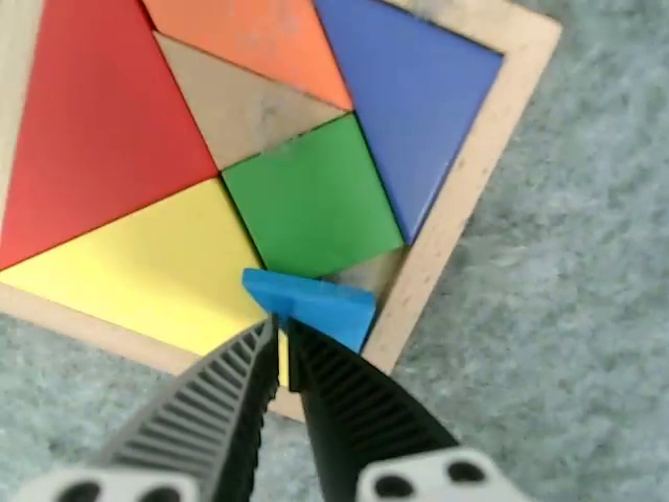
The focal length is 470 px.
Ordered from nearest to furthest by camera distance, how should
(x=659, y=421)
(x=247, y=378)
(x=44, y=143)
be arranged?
(x=247, y=378), (x=44, y=143), (x=659, y=421)

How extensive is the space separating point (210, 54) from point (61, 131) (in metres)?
0.043

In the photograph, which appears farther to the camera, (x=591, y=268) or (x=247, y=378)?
(x=591, y=268)

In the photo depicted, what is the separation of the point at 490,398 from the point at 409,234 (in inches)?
2.33

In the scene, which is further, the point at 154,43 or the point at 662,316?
the point at 662,316

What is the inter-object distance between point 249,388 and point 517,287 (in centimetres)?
7.8

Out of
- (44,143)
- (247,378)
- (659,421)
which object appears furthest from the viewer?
(659,421)

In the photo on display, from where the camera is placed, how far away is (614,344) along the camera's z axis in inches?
5.32

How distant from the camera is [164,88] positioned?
0.113m

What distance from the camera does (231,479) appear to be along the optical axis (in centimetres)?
7.9

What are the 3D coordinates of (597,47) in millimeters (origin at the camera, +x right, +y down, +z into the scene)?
(61, -47, 109)

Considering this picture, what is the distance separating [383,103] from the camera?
11.3cm

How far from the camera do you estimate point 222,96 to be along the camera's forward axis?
0.373ft

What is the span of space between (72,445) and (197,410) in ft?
0.313

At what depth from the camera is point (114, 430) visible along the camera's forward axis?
0.497 feet

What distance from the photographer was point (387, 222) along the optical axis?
122 millimetres

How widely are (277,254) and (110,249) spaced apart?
0.045 m

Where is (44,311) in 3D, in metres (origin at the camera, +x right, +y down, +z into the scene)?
(-0.082, 0.017, 0.135)

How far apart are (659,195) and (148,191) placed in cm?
13.0

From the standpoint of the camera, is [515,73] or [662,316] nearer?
[515,73]

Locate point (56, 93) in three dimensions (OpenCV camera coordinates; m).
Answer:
(-0.067, -0.038, 0.115)

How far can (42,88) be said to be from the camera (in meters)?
0.115

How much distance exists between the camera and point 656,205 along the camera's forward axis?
121 millimetres
